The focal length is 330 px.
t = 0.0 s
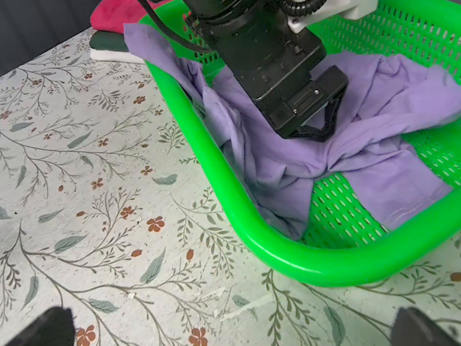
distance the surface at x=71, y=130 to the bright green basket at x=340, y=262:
0.385 meters.
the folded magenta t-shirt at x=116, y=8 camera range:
0.491 meters.
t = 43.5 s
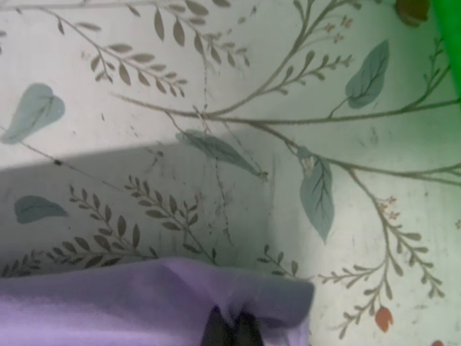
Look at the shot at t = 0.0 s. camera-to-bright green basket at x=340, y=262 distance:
0.162 meters.
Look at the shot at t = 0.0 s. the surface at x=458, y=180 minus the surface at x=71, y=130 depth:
-0.140 meters.
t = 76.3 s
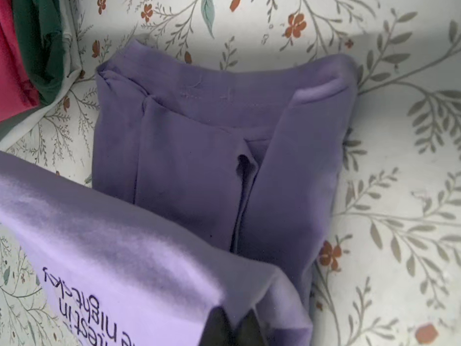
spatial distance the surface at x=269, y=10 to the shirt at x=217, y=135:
0.076 meters.
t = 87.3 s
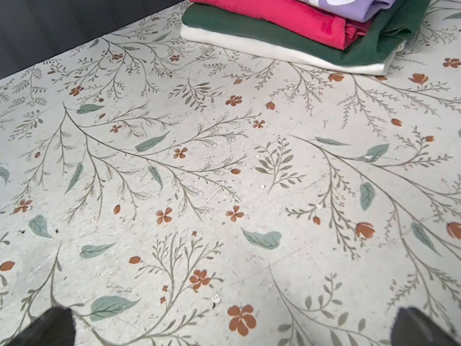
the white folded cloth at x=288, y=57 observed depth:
0.352 meters.
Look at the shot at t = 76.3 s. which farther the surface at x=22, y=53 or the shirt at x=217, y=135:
The surface at x=22, y=53.
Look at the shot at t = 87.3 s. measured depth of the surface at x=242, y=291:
0.208 meters.
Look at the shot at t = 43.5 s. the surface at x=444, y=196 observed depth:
0.150 meters.
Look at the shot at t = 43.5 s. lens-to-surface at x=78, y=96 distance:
0.142 meters.
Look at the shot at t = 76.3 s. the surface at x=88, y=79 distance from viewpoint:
0.316 meters.
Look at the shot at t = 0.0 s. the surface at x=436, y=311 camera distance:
0.232 meters.
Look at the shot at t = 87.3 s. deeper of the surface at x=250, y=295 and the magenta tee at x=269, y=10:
The magenta tee at x=269, y=10.
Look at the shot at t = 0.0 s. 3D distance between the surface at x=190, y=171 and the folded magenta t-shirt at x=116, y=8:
0.306 meters.
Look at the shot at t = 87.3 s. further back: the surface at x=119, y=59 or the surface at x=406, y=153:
The surface at x=119, y=59.
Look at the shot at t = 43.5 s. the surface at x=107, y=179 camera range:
0.147 meters.
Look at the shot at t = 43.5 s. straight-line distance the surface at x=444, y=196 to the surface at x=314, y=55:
0.084 meters.
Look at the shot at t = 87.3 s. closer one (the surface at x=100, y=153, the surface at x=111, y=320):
The surface at x=111, y=320.
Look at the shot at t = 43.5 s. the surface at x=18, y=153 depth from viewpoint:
0.145 meters.
